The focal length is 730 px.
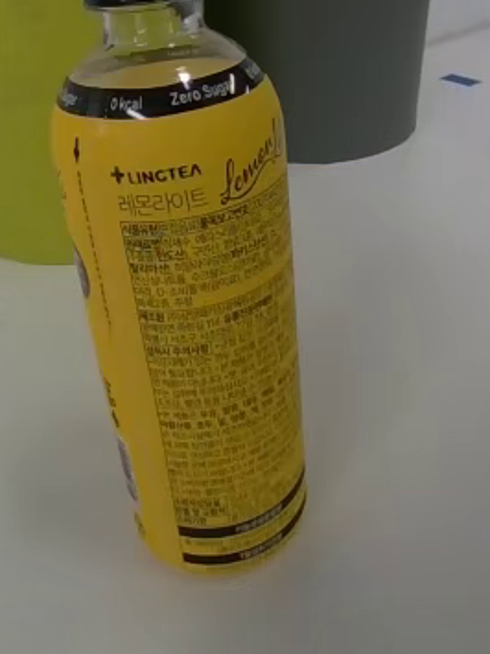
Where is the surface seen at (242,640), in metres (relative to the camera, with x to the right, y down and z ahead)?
(-0.001, 0.095, 0.235)

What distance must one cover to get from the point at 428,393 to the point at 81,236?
0.186 m

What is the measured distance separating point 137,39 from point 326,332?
22.1 cm

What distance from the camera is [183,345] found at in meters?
0.197

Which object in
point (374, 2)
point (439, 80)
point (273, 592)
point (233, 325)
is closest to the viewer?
point (233, 325)

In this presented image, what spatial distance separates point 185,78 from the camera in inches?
6.49

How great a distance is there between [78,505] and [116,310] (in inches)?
4.79

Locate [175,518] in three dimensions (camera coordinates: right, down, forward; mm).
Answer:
(-22, 60, 239)

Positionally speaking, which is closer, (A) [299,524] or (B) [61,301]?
(A) [299,524]

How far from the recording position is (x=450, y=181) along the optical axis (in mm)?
492

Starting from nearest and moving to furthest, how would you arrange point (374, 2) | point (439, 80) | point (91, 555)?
point (91, 555), point (374, 2), point (439, 80)

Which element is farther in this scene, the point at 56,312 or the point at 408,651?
the point at 56,312

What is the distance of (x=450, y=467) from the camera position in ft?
0.930

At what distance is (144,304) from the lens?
0.625ft

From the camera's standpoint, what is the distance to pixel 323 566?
253 millimetres

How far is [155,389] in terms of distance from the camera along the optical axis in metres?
0.208

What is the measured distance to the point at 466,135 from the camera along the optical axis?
55.4 centimetres

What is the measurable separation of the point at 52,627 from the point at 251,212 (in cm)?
15.5

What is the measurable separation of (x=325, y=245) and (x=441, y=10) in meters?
0.466

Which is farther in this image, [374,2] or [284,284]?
[374,2]

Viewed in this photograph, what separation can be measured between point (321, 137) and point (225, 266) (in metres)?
0.366

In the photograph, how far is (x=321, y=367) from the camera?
343 mm

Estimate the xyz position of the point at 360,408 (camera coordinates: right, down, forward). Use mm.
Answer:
(49, 34, 317)
